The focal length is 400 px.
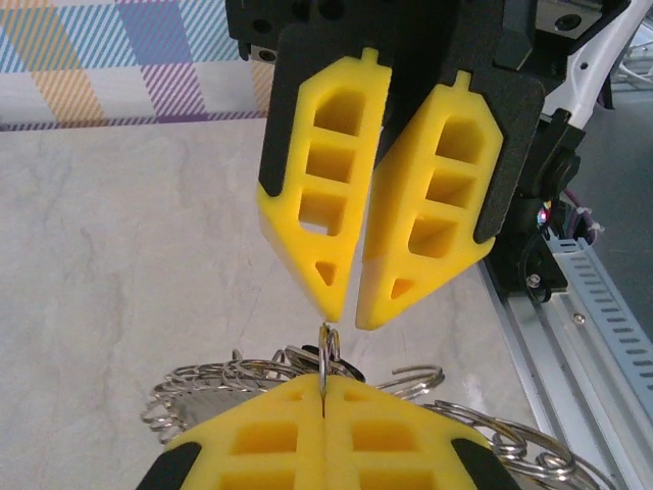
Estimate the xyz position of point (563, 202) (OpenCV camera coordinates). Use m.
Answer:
(0.292, -0.052, 0.477)

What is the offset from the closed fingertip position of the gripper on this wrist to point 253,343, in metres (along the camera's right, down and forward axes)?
(-0.064, 0.056, 0.282)

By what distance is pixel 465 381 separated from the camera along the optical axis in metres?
0.343

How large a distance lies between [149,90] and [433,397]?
0.632 m

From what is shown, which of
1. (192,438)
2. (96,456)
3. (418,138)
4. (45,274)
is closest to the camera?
(192,438)

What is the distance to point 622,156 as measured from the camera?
53.6cm

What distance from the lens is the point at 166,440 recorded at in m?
0.316

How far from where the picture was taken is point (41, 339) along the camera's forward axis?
1.267ft

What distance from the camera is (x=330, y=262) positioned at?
0.095 metres

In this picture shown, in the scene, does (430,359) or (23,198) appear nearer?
(430,359)

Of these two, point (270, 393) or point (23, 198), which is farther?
point (23, 198)

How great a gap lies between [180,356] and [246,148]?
13.10 inches

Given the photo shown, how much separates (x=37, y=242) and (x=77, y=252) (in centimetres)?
6.0

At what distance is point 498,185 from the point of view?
95 mm

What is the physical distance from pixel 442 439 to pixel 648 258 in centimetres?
48.6

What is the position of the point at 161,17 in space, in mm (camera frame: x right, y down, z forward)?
(-234, -336, 583)

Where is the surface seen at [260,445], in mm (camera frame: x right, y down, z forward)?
(-11, 36, 72)

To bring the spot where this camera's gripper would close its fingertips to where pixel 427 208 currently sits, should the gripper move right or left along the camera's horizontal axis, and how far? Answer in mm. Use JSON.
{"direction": "right", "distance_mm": 24}

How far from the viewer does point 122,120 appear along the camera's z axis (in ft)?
2.296

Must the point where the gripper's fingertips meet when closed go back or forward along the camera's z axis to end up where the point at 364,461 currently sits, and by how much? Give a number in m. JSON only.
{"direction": "back", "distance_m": 0.034}

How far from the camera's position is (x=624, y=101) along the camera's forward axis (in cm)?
63.2

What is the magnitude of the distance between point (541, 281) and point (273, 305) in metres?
0.268

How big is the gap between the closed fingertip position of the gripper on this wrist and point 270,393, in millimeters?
17

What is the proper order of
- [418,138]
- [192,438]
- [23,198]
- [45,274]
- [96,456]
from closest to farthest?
[192,438]
[418,138]
[96,456]
[45,274]
[23,198]

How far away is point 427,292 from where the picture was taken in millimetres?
99

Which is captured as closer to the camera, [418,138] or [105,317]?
[418,138]

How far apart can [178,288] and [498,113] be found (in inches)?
15.32
